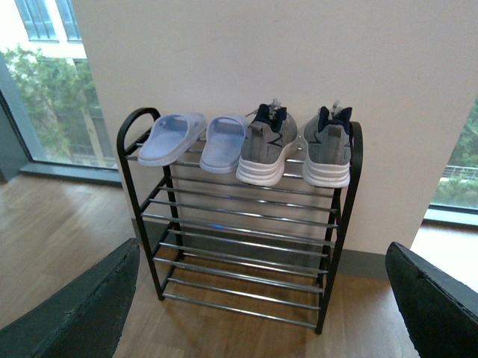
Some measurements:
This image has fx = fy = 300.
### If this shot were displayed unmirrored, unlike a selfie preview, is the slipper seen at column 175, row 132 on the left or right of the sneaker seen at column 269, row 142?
Left

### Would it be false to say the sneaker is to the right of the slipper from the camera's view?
No

